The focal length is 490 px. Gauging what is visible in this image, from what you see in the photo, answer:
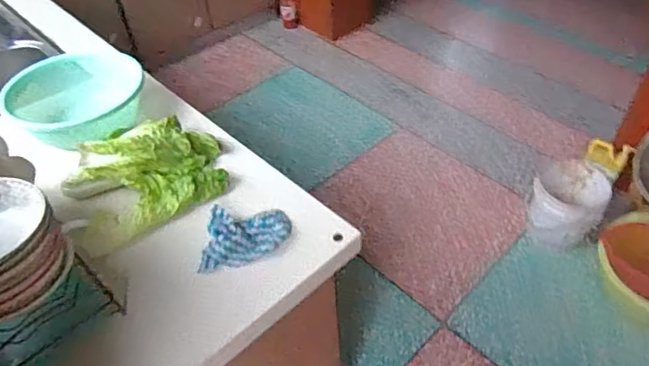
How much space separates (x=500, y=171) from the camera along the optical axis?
2151 mm

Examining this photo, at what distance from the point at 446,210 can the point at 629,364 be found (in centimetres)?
83.5

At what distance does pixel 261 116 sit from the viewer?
95.76 inches

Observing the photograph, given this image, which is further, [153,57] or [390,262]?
[153,57]

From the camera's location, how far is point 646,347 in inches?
61.42

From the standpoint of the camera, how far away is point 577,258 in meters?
1.805

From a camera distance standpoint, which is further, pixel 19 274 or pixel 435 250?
pixel 435 250

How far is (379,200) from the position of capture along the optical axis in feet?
6.701

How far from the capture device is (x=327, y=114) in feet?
8.013

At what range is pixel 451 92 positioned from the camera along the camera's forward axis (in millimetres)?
2545

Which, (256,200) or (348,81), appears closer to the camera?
(256,200)

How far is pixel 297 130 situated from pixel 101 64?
3.837 ft

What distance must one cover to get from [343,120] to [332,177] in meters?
0.378

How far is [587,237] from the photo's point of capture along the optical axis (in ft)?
5.793

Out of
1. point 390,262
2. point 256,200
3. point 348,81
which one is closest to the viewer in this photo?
point 256,200

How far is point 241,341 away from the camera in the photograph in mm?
792

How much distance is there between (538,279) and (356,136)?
3.422 ft

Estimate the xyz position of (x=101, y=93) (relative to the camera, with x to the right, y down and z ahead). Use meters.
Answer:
(-0.568, -0.229, 1.317)

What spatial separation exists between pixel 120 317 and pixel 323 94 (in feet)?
6.094

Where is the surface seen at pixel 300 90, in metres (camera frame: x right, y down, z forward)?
(-0.119, -0.477, 2.563)

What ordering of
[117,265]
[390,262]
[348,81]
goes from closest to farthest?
1. [117,265]
2. [390,262]
3. [348,81]

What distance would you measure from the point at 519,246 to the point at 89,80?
1.542 metres

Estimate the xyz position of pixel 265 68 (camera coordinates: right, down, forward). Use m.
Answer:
(-0.335, -0.661, 2.886)
